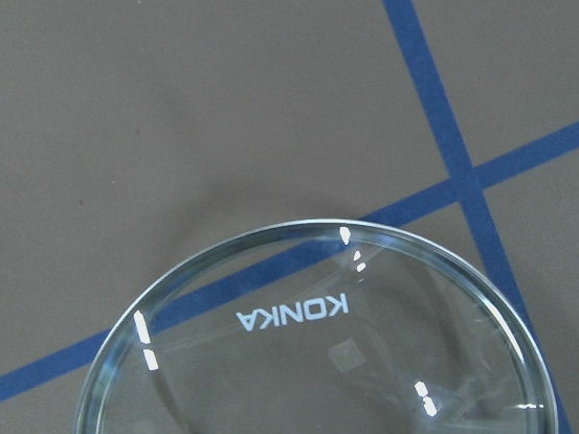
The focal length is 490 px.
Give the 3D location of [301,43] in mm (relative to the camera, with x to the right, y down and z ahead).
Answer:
(4, -66, 183)

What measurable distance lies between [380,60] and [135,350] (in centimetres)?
14.9

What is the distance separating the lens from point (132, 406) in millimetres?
196

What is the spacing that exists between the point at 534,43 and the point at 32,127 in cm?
19.5

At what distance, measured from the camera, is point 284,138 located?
0.621ft

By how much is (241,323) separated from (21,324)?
0.296ft

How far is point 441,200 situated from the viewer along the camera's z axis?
0.640 feet

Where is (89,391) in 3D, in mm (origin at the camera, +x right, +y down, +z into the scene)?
(-79, 69, 193)

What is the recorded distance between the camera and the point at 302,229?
192 millimetres

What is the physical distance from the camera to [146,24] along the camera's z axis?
180mm

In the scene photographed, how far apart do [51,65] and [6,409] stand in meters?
0.144

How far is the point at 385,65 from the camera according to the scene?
18.5 cm

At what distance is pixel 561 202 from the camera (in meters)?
0.197

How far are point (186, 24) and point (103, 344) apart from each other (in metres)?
0.131

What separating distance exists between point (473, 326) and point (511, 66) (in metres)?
0.103

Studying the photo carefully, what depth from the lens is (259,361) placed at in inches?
7.74

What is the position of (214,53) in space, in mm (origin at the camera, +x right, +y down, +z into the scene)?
(-28, -61, 183)

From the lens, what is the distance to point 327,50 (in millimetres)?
184
